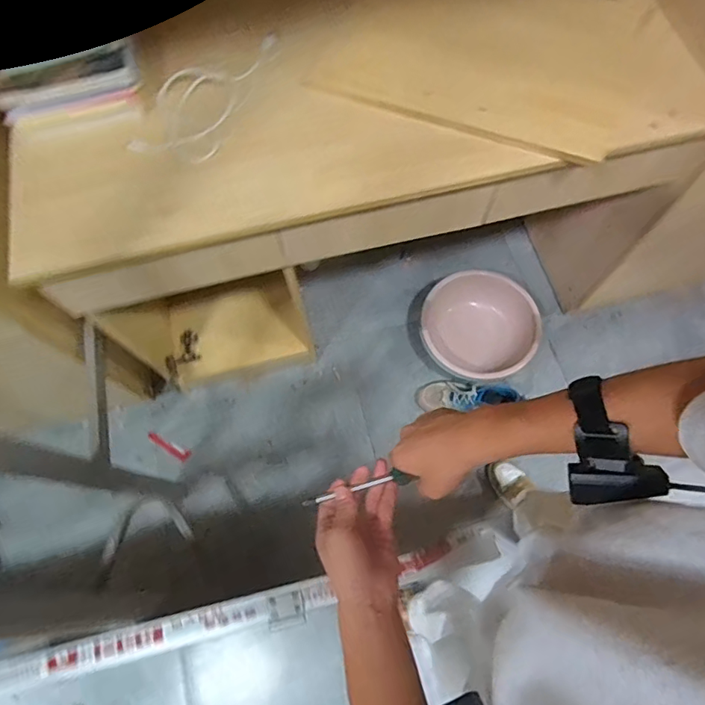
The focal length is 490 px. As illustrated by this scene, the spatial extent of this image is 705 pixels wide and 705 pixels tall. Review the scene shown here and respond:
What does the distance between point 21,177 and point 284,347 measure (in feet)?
2.52

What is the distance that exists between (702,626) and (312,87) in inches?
34.26

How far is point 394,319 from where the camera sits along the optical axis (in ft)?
4.82

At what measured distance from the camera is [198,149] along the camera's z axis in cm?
79.8

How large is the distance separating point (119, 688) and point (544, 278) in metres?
1.58

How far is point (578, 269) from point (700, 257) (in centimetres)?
73.9

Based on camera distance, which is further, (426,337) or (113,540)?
(426,337)

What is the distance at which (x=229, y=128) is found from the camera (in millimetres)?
815

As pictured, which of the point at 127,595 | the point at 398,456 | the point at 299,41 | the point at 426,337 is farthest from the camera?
the point at 426,337

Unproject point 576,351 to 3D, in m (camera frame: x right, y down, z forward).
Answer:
(0.650, -0.003, 1.418)

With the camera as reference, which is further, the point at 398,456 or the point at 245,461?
the point at 245,461

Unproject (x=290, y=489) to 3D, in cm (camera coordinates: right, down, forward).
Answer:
(-17.3, 37.9, 135.0)

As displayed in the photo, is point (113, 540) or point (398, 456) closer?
point (398, 456)

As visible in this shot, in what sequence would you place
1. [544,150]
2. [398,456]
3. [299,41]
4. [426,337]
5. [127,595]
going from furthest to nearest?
[426,337] > [127,595] > [299,41] > [544,150] > [398,456]

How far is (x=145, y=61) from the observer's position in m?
0.82

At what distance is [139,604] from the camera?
3.540 ft

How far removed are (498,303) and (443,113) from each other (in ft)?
2.14

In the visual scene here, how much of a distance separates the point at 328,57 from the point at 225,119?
0.685 ft

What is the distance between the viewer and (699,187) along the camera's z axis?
166.5cm

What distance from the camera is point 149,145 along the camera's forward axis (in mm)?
785

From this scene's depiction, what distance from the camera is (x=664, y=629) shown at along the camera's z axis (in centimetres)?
24.1

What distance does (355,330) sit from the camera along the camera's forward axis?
1.46 metres

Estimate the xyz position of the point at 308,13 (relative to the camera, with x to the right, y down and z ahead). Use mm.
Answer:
(-79, -610, 879)
